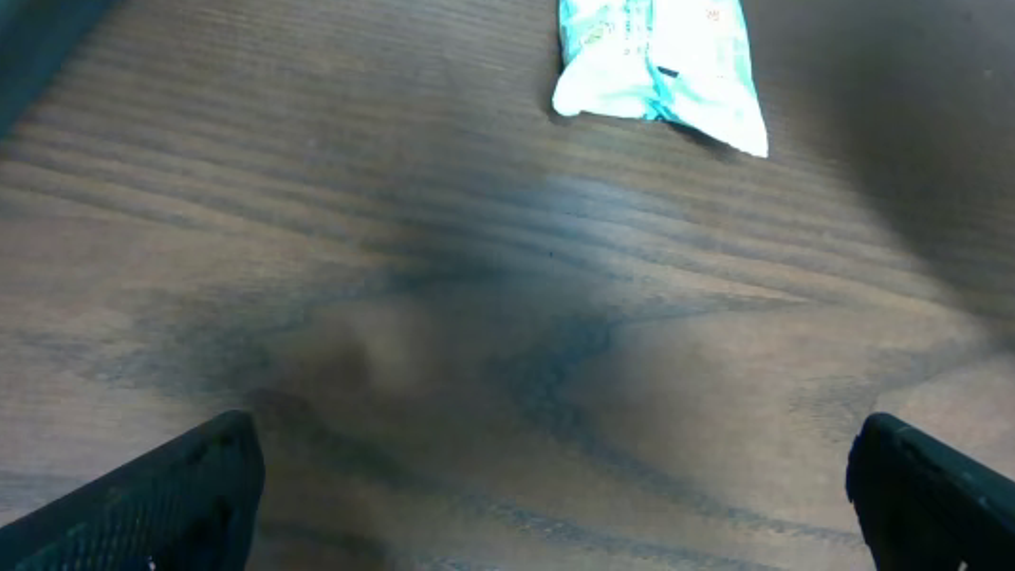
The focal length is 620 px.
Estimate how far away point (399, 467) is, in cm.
17.4
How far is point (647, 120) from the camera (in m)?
0.238
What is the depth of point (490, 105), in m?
0.225
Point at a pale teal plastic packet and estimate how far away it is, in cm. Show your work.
Pixel: (653, 33)
Edge pixels: (562, 31), (745, 27)
Size in the image = √((745 − 562)² + (31 − 27)²) = 183 px
Real size ≈ 7.6 cm
Distance = focal length × real size / size in the image = 620 × 7.6 / 183 = 25.7 cm
